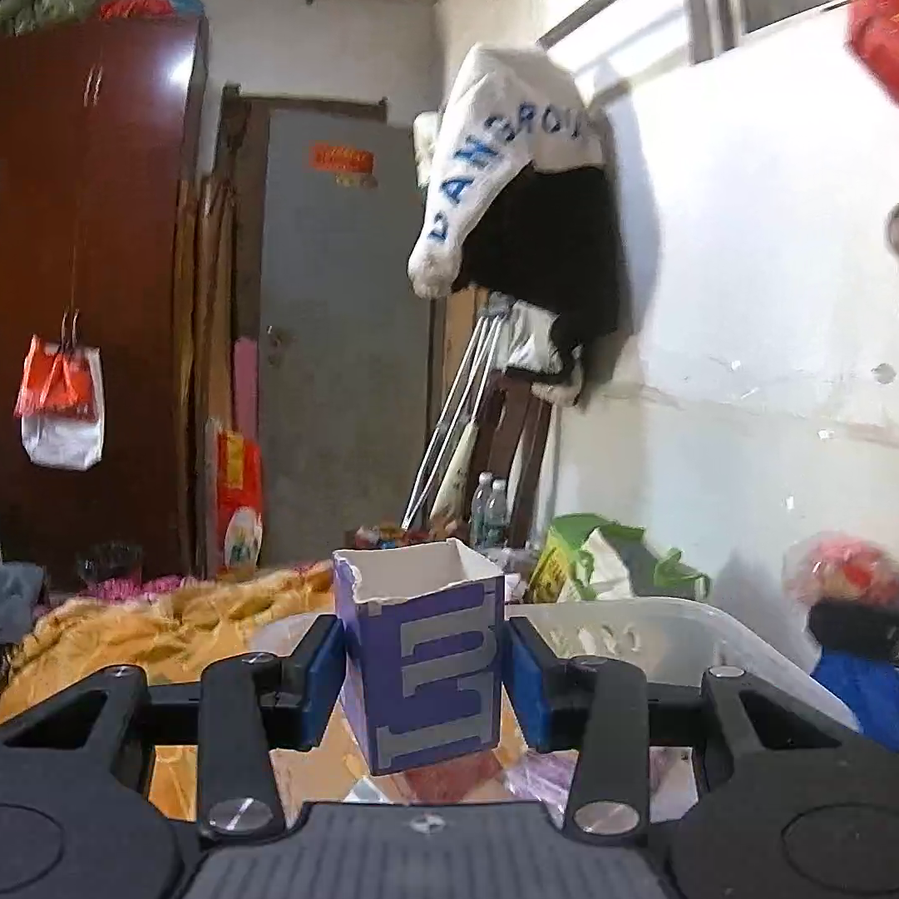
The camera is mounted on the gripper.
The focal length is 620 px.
**Question:** how wide would u say the purple tissue pack is
No need to be exact. Reply in plain English.
**Answer:** The purple tissue pack is approximately 0.04 metres in width.

**Question:** longest dimension the purple tissue pack
No need to be exact. Reply in plain English.
**Answer:** In real life, the purple tissue pack is about 0.06 metres long.

**Question:** I want to know how far the purple tissue pack is from the camera. No need to be exact. Reply in plain English.
**Answer:** Looking through the camera, the purple tissue pack is about 0.14 metres away.

